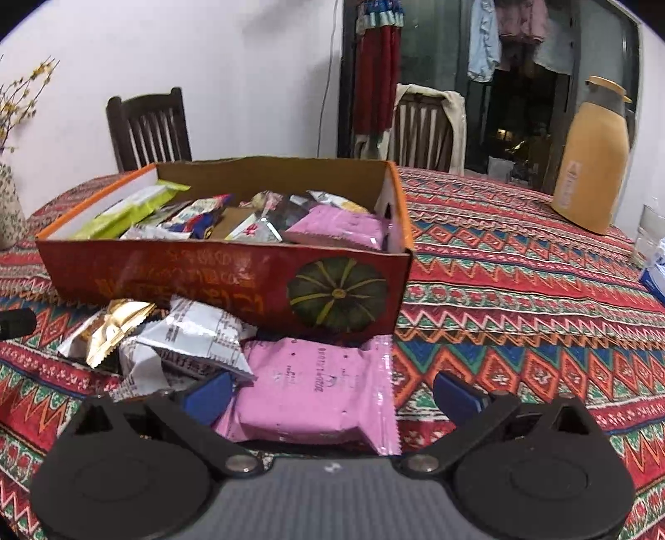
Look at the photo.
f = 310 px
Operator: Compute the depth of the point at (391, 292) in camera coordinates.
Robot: around 17.2 cm
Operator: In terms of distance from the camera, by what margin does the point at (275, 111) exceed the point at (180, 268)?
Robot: around 141.7 cm
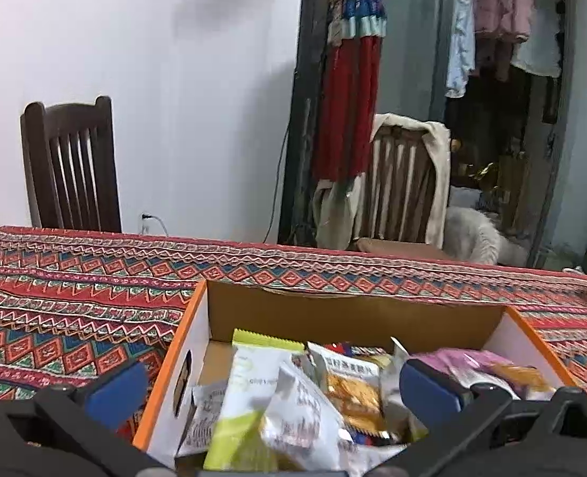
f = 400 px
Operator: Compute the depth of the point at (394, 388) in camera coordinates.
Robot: around 26.3 cm
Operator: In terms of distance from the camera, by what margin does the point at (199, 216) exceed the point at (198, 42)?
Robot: around 28.6 cm
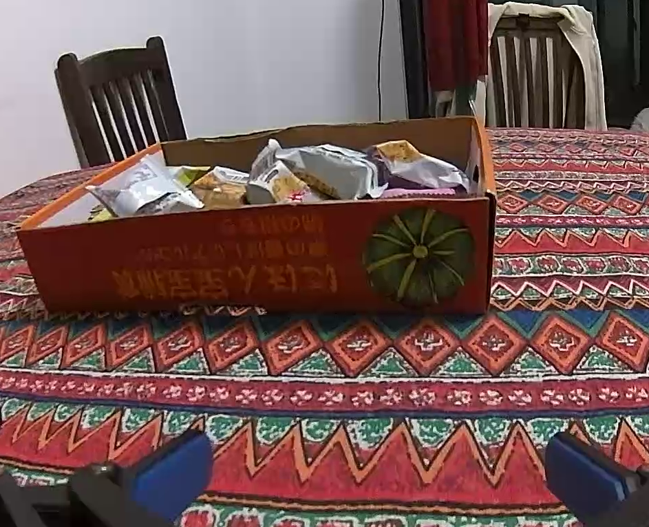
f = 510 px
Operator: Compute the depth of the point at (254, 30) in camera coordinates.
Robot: around 188.1 cm
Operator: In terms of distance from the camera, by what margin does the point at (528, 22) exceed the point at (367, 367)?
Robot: around 119.0 cm
